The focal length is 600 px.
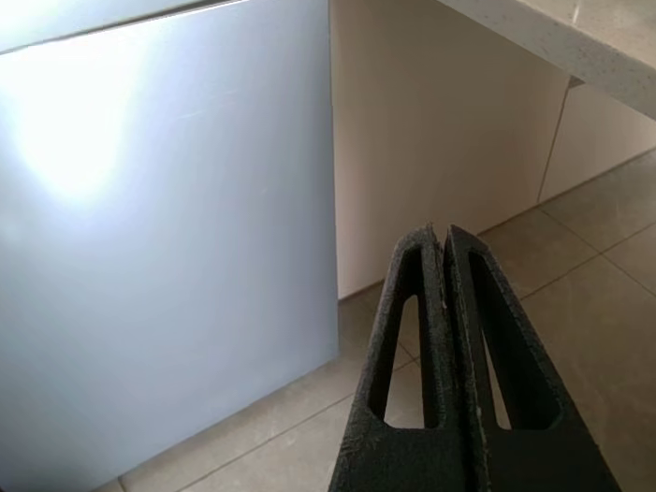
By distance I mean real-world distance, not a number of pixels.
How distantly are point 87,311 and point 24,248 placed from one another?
0.432 feet

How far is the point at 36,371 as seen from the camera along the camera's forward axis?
0.86 metres

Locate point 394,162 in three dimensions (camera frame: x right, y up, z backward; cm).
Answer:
(12.3, 15.4, -111.4)

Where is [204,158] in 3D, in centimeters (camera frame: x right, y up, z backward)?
(-15.4, 11.1, -79.6)

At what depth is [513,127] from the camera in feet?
4.03

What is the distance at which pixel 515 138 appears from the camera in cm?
125.5

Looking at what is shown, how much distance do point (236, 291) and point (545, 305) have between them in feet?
2.40

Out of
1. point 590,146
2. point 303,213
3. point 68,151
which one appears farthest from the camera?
point 590,146

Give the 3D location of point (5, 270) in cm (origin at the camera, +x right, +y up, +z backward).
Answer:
(-37.1, -2.9, -74.5)

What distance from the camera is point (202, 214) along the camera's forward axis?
846 millimetres

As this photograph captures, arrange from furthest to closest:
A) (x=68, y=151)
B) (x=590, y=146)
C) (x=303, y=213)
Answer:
(x=590, y=146)
(x=303, y=213)
(x=68, y=151)

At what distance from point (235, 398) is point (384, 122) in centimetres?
56.4

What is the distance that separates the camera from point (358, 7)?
88.3cm

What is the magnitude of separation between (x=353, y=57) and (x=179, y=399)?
624mm

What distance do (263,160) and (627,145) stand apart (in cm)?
109.2

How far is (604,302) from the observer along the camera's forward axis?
132.6cm

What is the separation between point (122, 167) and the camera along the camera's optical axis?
0.74m

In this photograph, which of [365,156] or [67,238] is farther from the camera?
[365,156]

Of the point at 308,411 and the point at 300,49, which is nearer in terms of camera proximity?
the point at 300,49

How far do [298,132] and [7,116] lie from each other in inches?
13.62

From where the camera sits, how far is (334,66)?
3.017ft

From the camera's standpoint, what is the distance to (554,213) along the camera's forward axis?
1548mm

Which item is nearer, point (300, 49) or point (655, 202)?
point (300, 49)
